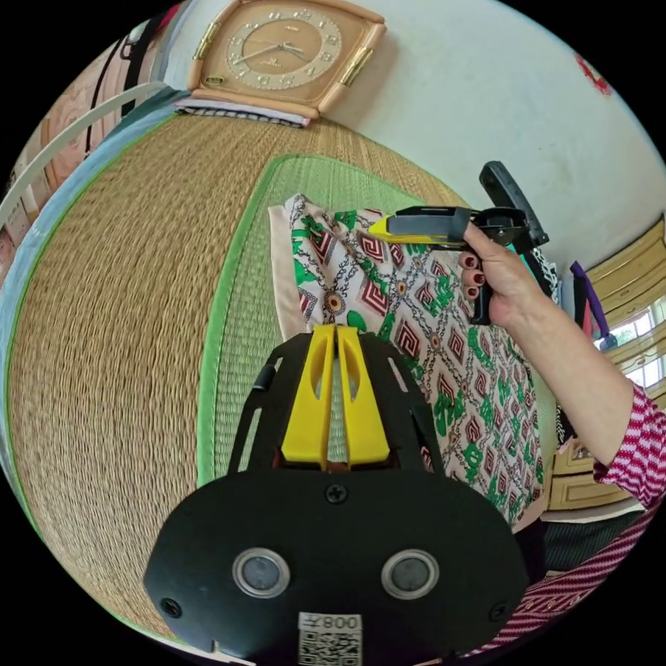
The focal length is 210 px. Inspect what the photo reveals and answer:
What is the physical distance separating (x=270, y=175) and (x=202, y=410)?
0.30 m

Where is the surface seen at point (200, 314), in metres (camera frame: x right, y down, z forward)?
(-0.112, -0.016, 0.155)

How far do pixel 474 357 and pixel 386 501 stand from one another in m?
0.34

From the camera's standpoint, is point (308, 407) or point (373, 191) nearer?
point (308, 407)

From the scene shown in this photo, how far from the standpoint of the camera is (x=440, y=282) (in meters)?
0.31

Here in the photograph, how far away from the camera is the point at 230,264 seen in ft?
0.58

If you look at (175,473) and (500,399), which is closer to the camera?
(175,473)

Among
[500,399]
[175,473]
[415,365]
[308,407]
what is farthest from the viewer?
[500,399]

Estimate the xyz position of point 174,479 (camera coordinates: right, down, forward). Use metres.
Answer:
(-0.121, 0.110, 0.104)

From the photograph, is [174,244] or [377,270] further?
[377,270]

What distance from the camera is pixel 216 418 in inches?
5.28

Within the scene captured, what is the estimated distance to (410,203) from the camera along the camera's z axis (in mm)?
378

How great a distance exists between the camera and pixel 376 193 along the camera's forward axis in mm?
332

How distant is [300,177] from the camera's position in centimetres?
26.5

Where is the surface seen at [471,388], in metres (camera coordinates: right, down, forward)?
(0.211, 0.084, 0.268)

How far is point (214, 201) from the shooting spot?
0.630 ft

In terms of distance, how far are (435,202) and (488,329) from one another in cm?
36.5

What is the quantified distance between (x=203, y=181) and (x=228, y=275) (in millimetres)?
160

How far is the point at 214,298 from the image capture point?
16.3cm

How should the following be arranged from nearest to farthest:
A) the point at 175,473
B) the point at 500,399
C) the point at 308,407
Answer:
the point at 308,407
the point at 175,473
the point at 500,399

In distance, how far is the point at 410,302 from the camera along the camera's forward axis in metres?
0.26

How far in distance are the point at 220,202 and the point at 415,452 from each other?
0.28 m

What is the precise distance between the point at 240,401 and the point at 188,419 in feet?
0.14
